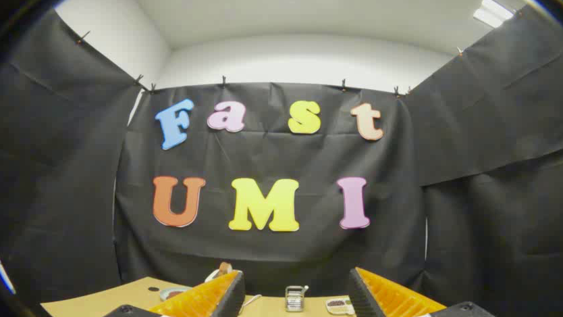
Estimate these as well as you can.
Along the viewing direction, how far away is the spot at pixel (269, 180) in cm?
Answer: 113.7 cm.
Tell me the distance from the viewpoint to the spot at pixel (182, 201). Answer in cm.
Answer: 110.6 cm.
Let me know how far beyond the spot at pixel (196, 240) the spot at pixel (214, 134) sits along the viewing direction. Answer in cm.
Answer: 26.8 cm.
